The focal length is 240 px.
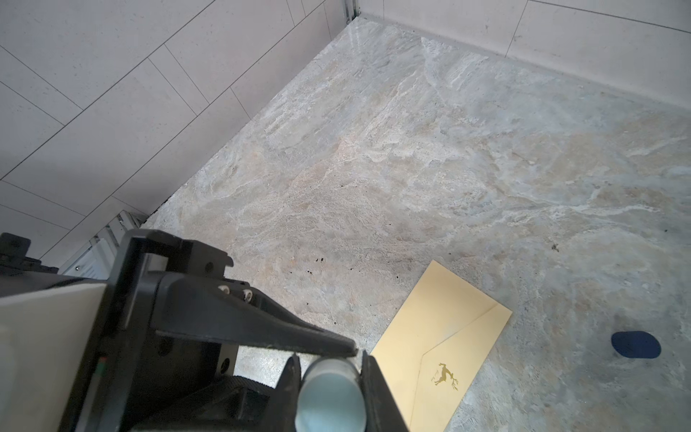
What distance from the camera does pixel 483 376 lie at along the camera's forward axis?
0.956 ft

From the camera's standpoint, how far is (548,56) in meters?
0.44

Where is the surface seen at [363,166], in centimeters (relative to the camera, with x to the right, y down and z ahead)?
(5.5, -11.2, 44.1)

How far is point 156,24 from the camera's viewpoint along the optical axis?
42.1cm

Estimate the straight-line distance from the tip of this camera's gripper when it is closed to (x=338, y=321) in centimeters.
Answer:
26.6

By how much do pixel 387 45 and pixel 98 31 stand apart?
20.79 inches

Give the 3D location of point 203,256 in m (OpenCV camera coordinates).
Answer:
(-0.074, 0.013, 0.139)

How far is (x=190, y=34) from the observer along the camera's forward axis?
459 millimetres

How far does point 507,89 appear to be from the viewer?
434mm

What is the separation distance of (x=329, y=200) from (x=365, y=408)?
1.217 ft

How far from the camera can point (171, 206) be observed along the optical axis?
511mm

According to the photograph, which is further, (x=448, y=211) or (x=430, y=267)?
(x=448, y=211)

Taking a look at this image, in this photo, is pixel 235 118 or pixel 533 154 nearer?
pixel 533 154

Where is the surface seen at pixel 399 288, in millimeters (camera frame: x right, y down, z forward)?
(96, 76, 349)

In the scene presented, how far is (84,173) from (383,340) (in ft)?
1.97

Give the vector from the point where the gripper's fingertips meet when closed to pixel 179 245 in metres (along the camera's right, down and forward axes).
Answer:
(-0.079, -0.044, 0.032)

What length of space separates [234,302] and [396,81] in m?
0.54

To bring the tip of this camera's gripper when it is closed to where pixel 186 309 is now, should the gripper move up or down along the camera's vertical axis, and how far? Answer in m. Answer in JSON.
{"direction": "up", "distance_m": 0.023}

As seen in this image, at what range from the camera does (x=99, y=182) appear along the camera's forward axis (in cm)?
47.9

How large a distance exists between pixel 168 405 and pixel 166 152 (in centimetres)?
57.6

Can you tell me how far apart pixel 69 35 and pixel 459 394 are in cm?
71.4

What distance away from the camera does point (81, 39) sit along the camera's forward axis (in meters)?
0.37

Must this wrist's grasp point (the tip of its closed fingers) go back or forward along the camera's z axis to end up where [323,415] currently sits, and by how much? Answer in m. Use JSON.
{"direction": "back", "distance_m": 0.018}

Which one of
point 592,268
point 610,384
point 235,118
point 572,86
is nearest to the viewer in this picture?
point 610,384

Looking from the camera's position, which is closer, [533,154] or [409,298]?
[409,298]

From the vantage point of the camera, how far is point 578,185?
0.35 m

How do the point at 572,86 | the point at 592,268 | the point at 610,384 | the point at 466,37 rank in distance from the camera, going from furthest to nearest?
the point at 466,37 → the point at 572,86 → the point at 592,268 → the point at 610,384
